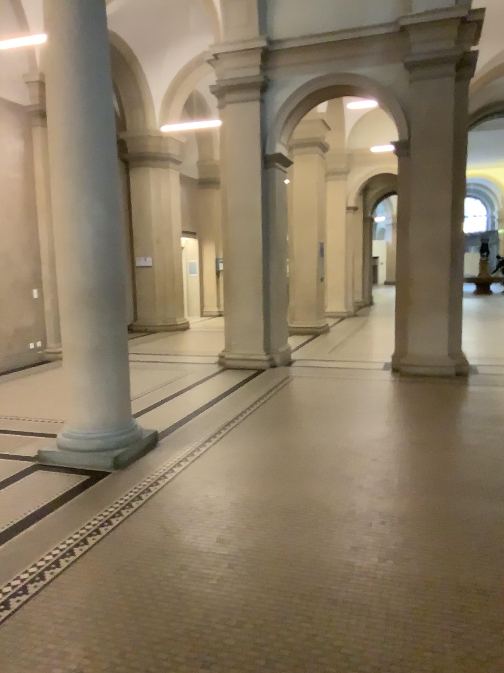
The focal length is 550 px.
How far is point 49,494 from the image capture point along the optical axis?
3.79 m

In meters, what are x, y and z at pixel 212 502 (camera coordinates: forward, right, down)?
(3.62, -0.25, 1.13)

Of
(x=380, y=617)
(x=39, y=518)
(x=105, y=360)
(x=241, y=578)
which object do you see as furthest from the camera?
(x=105, y=360)

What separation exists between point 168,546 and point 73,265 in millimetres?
2351

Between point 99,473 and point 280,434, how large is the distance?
5.35ft

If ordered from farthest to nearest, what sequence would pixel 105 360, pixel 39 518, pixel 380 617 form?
pixel 105 360 → pixel 39 518 → pixel 380 617

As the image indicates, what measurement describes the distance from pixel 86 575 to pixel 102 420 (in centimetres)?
186

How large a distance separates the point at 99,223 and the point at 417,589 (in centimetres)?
332

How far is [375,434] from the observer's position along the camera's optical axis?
489 cm

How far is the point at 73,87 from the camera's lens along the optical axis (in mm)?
4215

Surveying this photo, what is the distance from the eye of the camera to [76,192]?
428 cm

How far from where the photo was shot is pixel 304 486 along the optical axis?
384cm

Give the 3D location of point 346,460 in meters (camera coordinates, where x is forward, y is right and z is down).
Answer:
(4.32, 0.75, 1.02)

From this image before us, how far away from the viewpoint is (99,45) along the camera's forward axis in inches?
165

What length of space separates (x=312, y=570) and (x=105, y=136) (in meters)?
3.42

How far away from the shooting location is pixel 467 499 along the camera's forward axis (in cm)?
357

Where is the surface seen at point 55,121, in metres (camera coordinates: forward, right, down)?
(4.31, -1.53, -1.63)

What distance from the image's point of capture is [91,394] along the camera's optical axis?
4.48 metres

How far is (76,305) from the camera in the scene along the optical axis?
441cm

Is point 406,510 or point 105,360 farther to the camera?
point 105,360

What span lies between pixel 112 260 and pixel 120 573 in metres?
2.42

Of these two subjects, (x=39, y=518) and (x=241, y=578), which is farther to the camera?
(x=39, y=518)

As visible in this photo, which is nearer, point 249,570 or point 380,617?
point 380,617
